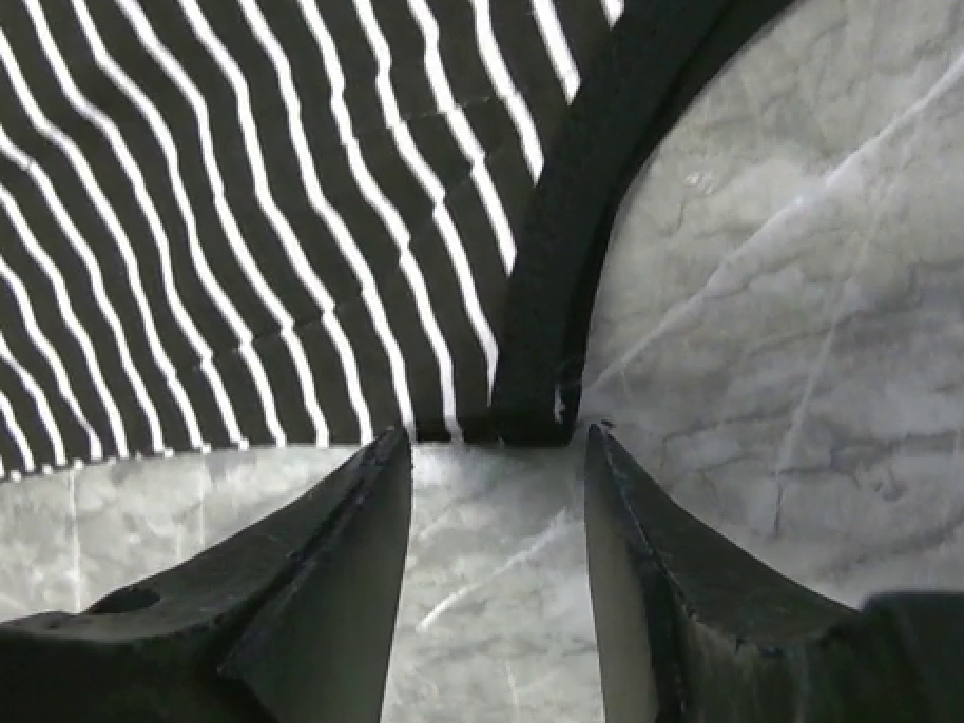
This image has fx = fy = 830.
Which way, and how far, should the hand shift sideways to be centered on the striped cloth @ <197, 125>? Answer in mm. That's 55 mm left.
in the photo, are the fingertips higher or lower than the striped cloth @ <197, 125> The fingertips are lower in the photo.
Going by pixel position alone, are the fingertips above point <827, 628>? Yes.
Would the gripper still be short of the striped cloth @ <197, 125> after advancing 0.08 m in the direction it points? No
